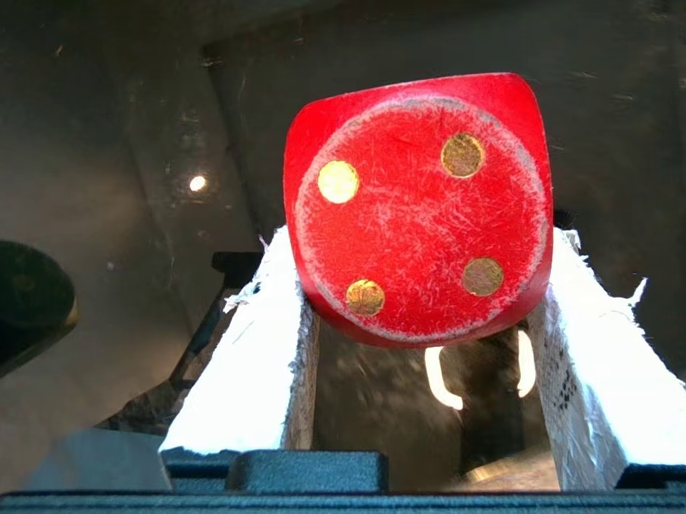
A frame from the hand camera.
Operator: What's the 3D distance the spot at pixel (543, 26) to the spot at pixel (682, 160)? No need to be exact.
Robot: roughly 8 in
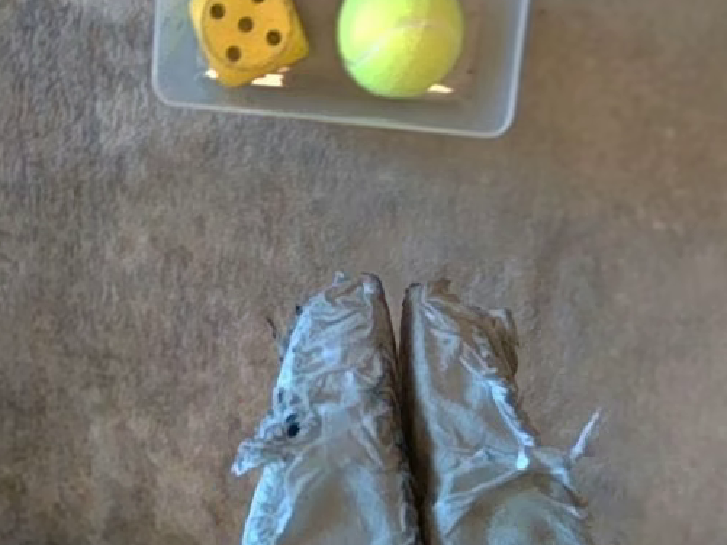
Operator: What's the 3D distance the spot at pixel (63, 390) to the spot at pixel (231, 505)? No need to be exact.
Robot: roughly 5 in
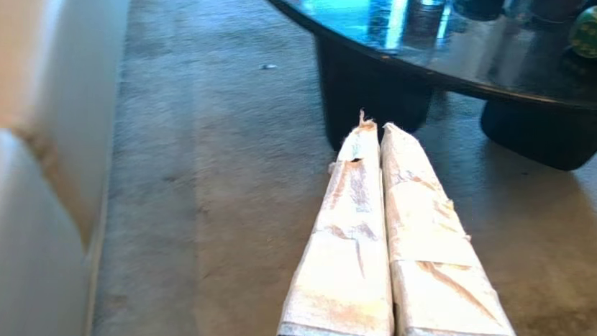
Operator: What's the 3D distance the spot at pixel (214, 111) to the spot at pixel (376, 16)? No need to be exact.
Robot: roughly 24 in
